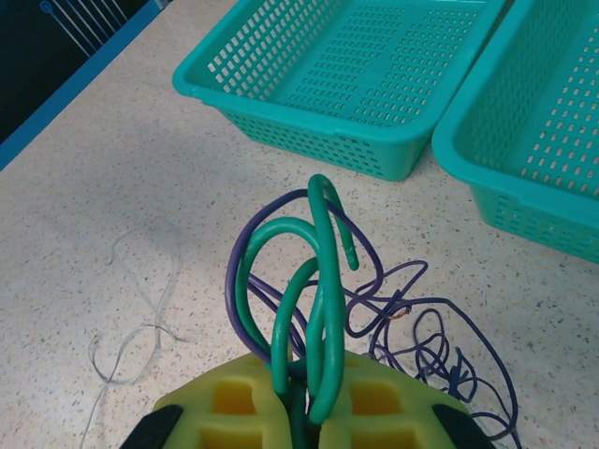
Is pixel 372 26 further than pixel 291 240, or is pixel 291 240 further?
pixel 372 26

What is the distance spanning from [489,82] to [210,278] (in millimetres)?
283

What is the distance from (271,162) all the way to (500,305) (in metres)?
0.261

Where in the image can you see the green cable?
(322, 270)

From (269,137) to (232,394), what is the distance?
1.109 ft

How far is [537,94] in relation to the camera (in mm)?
338

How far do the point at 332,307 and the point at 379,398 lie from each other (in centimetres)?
2.6

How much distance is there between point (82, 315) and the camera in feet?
1.223

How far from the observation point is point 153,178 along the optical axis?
45.0 cm

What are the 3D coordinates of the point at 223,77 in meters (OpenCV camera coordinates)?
(-0.083, -0.161, 0.389)

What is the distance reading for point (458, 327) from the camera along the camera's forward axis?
10.63 inches

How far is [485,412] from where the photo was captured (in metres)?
0.239

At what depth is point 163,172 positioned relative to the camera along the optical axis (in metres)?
0.450

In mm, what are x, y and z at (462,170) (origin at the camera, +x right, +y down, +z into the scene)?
(96, -34, 216)

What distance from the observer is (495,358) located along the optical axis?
25.3 centimetres

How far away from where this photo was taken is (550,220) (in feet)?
0.754

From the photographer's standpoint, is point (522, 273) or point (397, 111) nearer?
point (522, 273)

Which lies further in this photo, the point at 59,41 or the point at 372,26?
the point at 59,41
